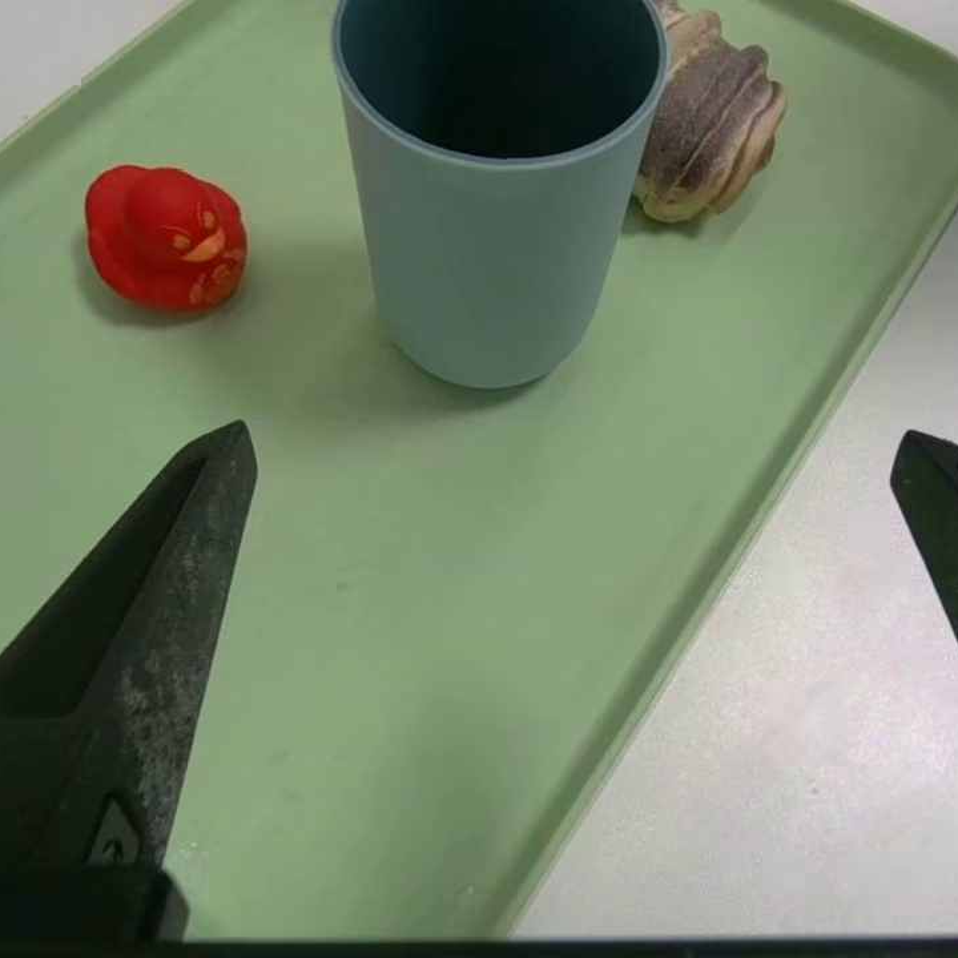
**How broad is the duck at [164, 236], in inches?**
about 1.8 in

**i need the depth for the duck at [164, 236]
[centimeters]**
about 24.0 cm

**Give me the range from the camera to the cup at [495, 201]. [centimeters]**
about 17.6 cm

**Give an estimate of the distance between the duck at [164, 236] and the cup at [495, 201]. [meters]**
about 0.115 m

